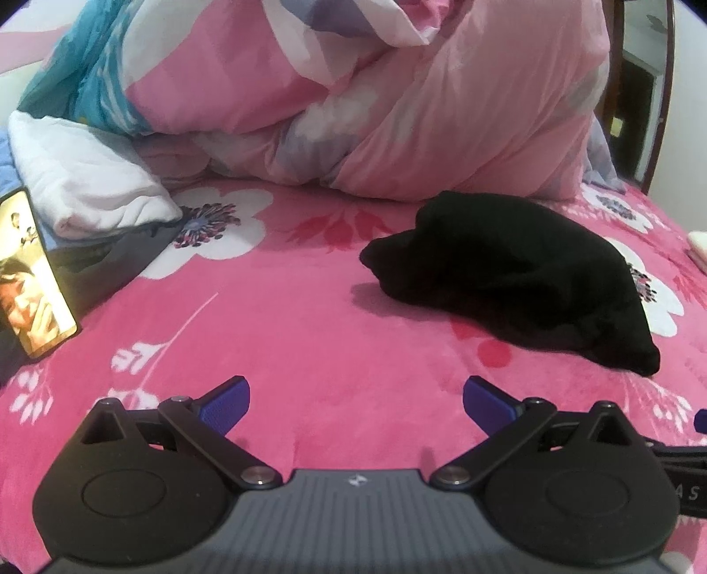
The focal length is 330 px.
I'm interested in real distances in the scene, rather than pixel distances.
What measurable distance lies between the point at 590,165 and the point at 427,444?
915mm

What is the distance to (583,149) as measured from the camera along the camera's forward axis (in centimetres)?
44.8

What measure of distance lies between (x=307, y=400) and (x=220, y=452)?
14.2 cm

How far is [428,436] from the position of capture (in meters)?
0.191

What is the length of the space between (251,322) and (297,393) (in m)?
0.083

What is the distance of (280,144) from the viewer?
0.408 meters

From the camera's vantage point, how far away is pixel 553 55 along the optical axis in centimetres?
23.4

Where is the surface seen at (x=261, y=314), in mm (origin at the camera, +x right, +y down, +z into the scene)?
(-79, 9, 274)

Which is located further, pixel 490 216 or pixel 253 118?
pixel 253 118

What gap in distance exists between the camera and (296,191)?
490 mm

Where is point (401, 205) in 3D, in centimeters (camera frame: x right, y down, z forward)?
(6.8, -14.1, 45.6)

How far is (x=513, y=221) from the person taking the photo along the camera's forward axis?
0.803ft

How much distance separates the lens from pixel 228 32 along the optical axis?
273mm

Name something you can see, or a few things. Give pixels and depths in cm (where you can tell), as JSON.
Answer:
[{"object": "phone", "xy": [32, 275]}, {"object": "crumpled black garment", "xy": [507, 277], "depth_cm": 24.6}, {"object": "pink floral blanket", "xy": [287, 335], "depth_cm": 25.6}]

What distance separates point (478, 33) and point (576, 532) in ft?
1.236

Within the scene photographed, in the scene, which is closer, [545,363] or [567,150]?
[545,363]

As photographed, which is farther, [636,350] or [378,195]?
[378,195]

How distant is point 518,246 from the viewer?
0.785 ft
